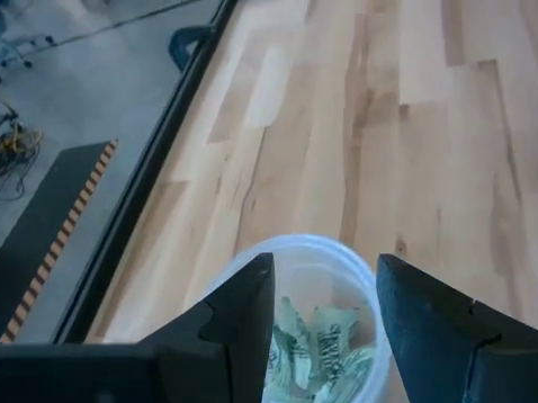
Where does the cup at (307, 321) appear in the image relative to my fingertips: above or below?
In the image, the cup at (307, 321) is below the fingertips.
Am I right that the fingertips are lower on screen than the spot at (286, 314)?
No.
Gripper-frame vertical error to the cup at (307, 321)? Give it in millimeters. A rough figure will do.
The gripper should go 110 millimetres down.
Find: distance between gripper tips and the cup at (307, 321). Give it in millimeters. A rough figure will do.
About 162 millimetres straight-line.
